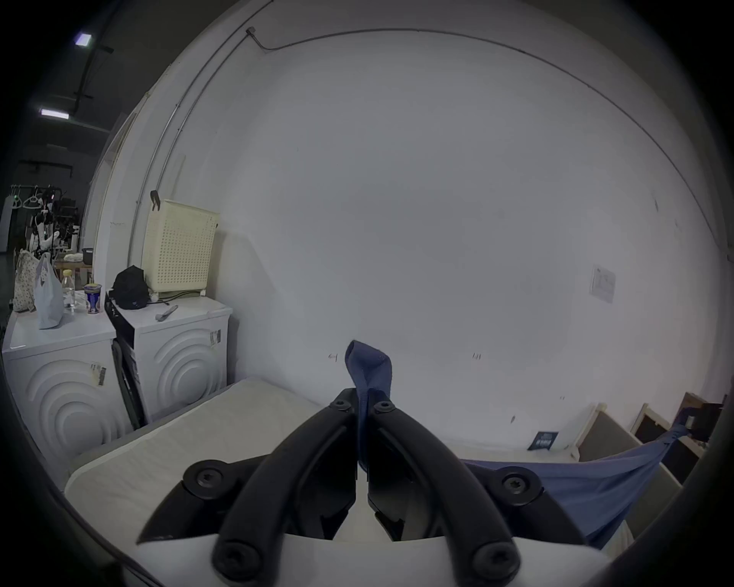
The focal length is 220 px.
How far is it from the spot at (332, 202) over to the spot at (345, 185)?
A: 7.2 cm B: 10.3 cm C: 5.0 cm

B

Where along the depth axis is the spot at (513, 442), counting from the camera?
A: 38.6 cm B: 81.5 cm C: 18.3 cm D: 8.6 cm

B

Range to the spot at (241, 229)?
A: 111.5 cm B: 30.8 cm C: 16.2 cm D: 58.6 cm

A

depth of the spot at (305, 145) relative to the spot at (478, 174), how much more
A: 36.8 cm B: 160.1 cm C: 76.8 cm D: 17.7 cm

D

